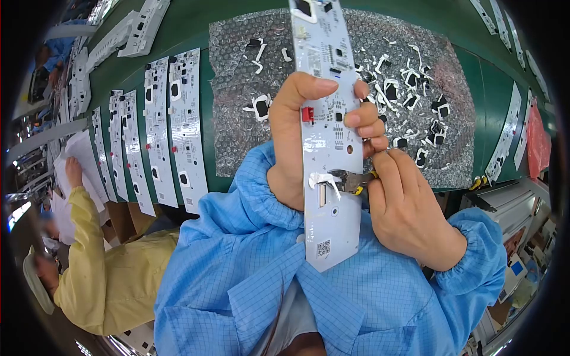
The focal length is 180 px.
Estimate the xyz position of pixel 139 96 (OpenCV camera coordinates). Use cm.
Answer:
(-32.4, -18.0, 28.0)

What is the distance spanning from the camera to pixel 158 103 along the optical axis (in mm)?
281

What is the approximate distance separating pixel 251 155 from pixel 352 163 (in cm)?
9.8

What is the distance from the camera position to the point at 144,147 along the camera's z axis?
326 mm

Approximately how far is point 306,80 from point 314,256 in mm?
146

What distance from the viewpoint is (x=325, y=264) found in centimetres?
16.6

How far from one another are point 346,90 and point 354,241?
0.522 feet

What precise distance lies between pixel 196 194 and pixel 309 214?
0.285 m

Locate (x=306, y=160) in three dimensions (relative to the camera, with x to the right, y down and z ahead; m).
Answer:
(0.017, -0.013, 0.140)

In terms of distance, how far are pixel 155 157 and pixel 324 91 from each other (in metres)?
0.386

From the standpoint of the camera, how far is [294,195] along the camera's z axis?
0.514 ft

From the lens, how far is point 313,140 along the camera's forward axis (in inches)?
5.51

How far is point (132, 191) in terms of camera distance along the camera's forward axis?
38.3 cm

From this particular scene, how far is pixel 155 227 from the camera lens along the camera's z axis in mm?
792

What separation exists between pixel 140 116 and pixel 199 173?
0.676 ft

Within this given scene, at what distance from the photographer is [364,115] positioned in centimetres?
14.5

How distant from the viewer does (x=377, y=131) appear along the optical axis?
0.505 ft

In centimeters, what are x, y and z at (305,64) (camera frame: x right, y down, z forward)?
(1.7, -9.3, 12.8)
